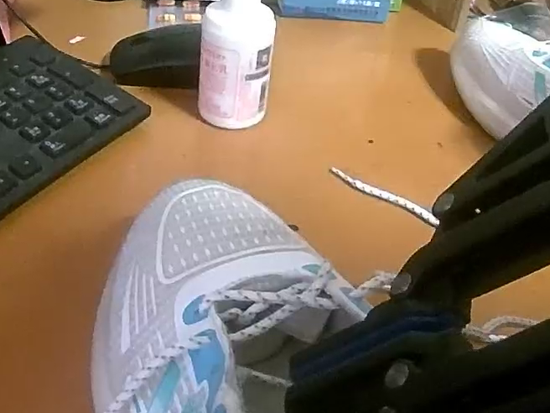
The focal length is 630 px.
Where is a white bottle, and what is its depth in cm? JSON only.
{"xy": [240, 23], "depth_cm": 34.8}
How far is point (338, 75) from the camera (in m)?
0.461
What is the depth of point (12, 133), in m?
0.359
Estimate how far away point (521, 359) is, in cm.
11.7
